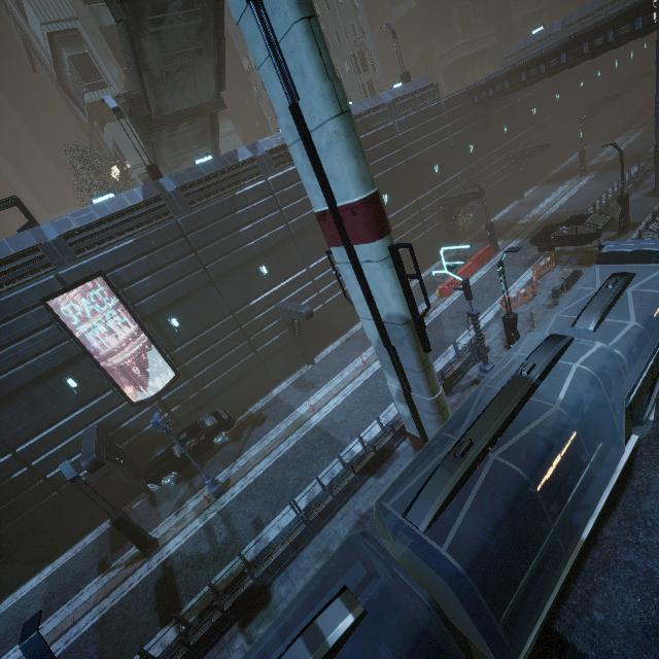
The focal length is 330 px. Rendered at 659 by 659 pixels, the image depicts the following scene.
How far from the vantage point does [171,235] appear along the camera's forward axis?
17562 millimetres

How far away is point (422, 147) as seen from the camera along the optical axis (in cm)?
2692

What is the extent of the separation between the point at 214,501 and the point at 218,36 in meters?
24.5

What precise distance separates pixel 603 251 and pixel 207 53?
21.7 m

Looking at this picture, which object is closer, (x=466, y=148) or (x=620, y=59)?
(x=466, y=148)

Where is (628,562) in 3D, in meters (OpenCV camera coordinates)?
(8.28, 6.45, 9.12)

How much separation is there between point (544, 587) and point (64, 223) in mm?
21845

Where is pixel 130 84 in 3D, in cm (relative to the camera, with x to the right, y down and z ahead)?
(-1818, -2231, 3006)

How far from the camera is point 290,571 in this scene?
453 inches

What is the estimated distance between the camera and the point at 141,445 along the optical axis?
1820 centimetres

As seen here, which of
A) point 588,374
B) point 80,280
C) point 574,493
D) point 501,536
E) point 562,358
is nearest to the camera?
point 501,536

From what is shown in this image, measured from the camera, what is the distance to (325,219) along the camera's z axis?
9.27 metres

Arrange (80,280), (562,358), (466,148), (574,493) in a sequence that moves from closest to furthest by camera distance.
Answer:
(574,493)
(562,358)
(80,280)
(466,148)

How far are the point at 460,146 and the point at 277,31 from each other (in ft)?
92.8

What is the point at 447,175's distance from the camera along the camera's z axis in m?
29.4

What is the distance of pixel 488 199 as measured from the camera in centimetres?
3334

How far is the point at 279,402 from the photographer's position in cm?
2089

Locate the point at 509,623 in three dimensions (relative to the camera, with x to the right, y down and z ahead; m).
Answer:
(3.89, 6.36, 7.13)

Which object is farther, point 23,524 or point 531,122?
point 531,122

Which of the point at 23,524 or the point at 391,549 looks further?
the point at 23,524

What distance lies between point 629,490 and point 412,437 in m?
6.85

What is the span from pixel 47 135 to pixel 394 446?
94.7m

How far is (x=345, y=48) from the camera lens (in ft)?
123
